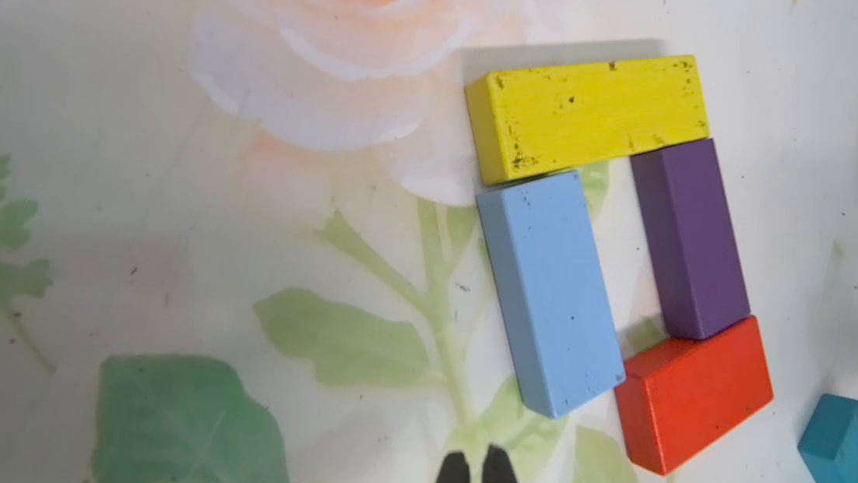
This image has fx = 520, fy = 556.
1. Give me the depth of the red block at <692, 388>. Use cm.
~17 centimeters.
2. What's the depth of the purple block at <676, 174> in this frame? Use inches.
~7 inches.
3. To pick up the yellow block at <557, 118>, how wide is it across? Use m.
~0.03 meters.
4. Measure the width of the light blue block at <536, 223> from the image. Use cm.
~3 centimeters.
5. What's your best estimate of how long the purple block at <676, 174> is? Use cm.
~6 centimeters.
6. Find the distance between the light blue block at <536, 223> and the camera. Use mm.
~148 millimeters.
